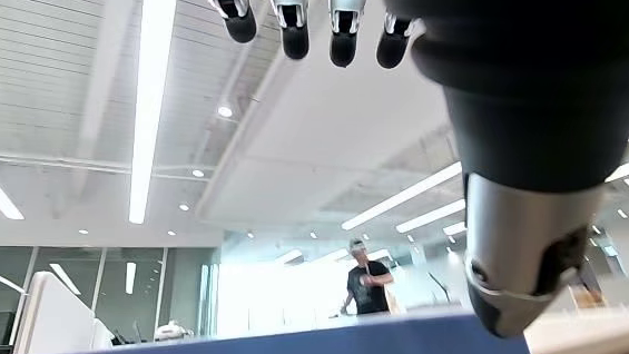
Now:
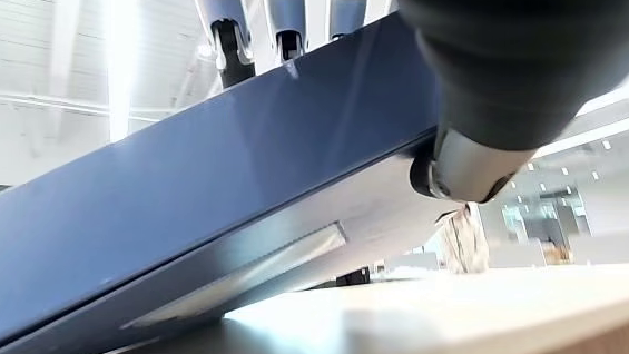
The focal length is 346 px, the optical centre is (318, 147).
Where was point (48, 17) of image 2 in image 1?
[82, 87]
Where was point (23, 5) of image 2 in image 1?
[61, 77]
